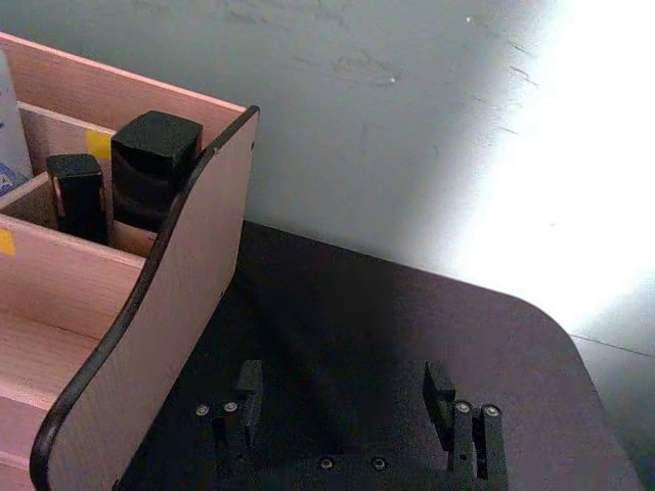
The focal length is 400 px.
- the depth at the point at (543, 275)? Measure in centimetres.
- 39.2cm
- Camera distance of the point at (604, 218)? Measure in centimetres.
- 34.9cm
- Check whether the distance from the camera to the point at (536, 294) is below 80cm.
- Yes
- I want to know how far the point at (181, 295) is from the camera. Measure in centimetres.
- 19.8cm
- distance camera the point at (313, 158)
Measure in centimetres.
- 34.9cm
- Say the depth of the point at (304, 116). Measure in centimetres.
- 32.8cm
